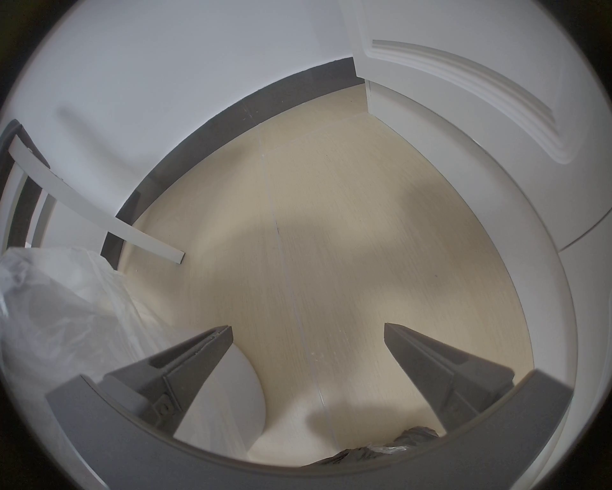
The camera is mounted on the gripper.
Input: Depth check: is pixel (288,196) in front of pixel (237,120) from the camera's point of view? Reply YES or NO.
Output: YES
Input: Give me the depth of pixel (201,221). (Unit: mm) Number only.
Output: 320
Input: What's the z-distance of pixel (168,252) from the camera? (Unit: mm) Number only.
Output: 264
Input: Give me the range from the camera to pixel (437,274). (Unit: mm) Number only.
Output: 152
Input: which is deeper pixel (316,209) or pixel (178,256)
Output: pixel (178,256)
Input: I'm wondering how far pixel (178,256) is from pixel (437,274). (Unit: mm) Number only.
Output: 426
